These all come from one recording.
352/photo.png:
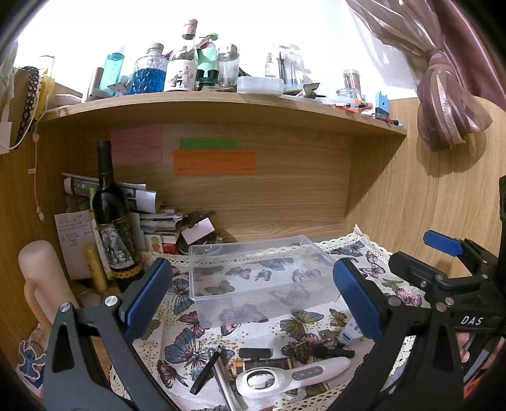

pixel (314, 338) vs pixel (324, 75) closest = pixel (314, 338)
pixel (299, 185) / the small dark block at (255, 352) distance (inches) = 17
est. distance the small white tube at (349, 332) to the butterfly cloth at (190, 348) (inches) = 10
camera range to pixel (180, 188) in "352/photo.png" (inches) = 18
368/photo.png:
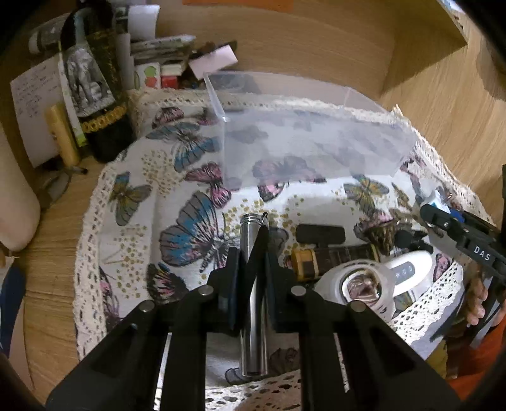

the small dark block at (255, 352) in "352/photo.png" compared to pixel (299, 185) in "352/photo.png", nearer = small dark block at (255, 352) in "352/photo.png"
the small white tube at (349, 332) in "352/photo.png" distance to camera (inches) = 9
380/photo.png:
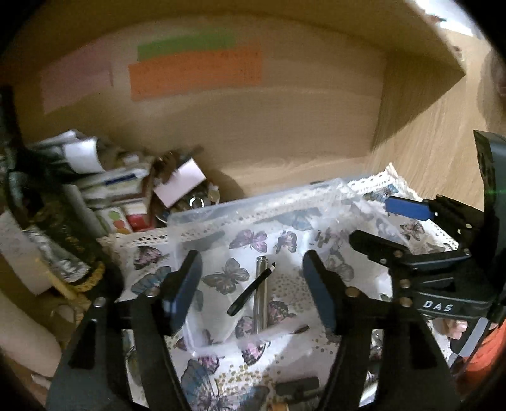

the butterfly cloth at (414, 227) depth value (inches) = 12
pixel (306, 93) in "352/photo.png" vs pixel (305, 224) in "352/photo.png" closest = pixel (306, 93) in "352/photo.png"
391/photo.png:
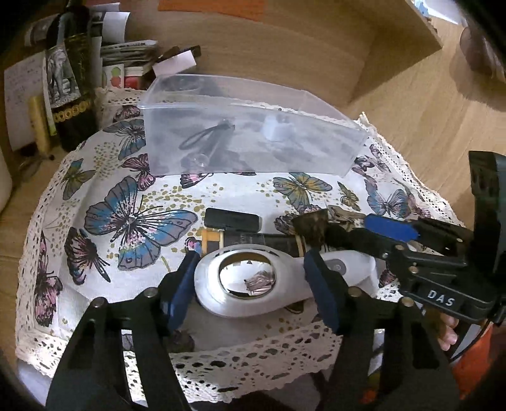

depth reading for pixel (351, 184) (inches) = 10
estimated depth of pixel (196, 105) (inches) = 5
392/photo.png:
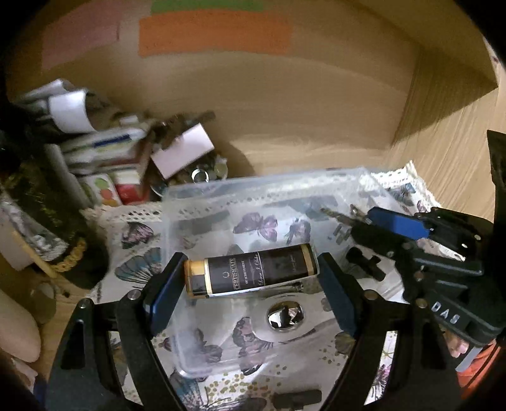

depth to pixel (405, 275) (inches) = 3
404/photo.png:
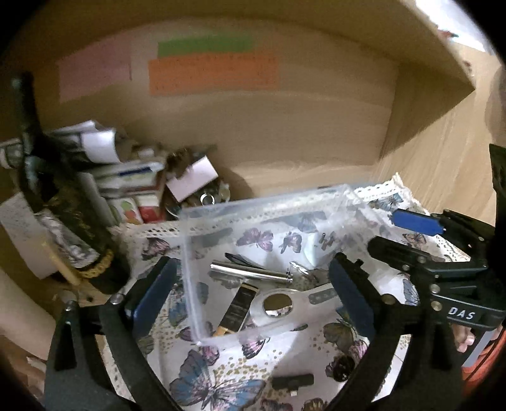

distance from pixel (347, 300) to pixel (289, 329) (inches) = 5
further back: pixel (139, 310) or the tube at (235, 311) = tube at (235, 311)
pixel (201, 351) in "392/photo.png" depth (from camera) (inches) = 5
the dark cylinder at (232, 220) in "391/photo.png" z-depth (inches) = 6
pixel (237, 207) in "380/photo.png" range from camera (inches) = 10
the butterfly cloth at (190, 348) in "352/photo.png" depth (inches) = 8
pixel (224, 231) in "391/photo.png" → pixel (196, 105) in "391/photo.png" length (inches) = 4
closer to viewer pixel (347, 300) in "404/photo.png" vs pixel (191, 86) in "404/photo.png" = pixel (347, 300) in "404/photo.png"
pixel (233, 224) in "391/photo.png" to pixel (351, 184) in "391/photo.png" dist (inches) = 7
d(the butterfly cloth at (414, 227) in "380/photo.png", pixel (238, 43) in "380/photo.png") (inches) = 18
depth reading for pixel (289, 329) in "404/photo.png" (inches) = 7
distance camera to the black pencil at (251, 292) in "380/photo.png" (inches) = 8
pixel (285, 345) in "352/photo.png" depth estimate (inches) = 9
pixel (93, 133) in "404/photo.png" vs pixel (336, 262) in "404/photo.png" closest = pixel (336, 262) in "404/photo.png"
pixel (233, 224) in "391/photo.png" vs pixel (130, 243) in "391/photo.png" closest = pixel (130, 243) in "391/photo.png"
